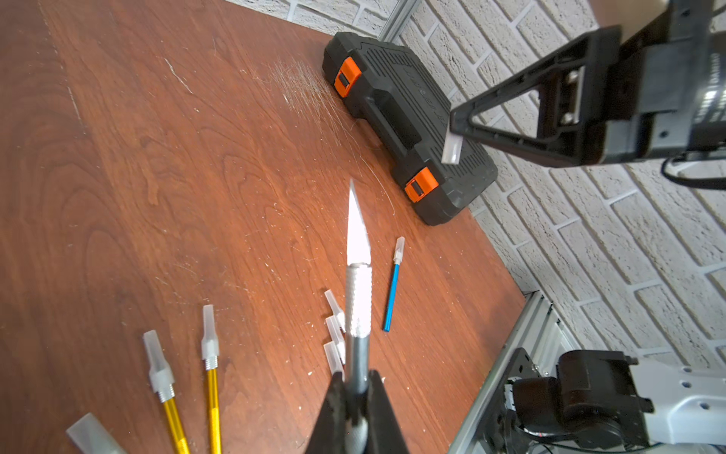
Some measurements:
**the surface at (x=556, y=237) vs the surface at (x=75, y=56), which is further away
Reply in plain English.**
I'd go with the surface at (x=556, y=237).

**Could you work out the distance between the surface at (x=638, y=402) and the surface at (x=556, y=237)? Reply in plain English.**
Approximately 37.4 centimeters.

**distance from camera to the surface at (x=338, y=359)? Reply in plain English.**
Its depth is about 26.2 centimeters.

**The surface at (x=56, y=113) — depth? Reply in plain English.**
About 22.7 centimeters.

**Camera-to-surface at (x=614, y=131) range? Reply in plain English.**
Around 12.2 centimeters.

